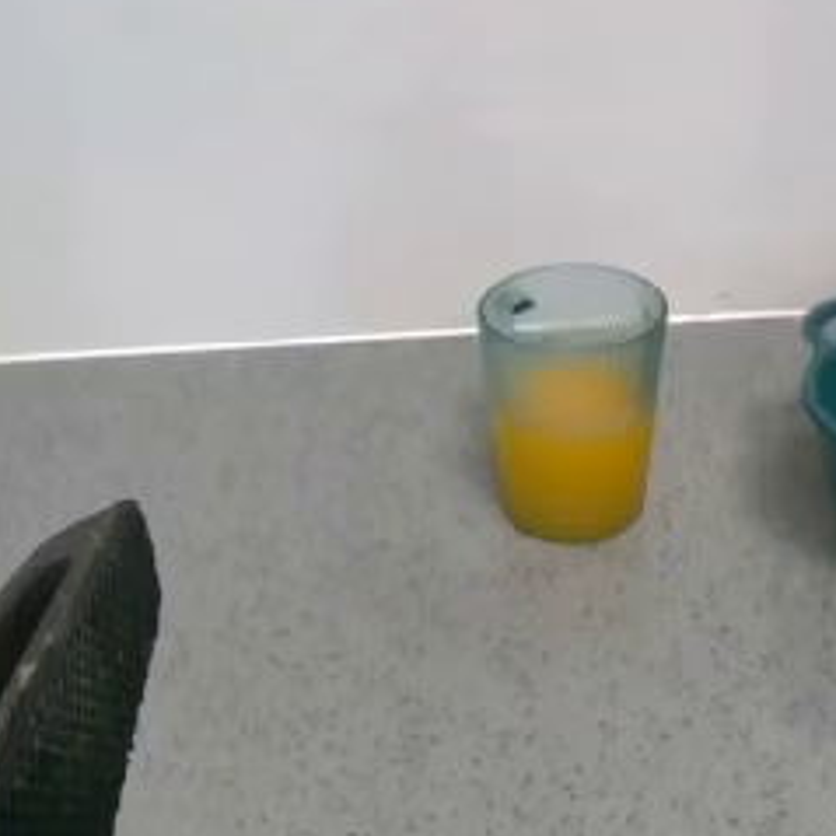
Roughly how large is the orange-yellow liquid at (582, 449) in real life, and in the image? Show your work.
Real size ≈ 6.9 cm
Edge pixels: (498, 449), (648, 449)
Size in pixels = 648 − 498 = 150 px
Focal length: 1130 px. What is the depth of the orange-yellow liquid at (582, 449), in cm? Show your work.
Depth = focal length × real size ÷ size in pixels = 1130 × 6.9 ÷ 150 = 52.0 cm
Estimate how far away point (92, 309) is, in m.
0.699
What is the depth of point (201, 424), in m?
0.641
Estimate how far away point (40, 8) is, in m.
0.593
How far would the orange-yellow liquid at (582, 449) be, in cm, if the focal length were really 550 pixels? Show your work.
Depth = focal length × real size ÷ size in pixels = 550 × 6.9 ÷ 150 = 25.3 cm
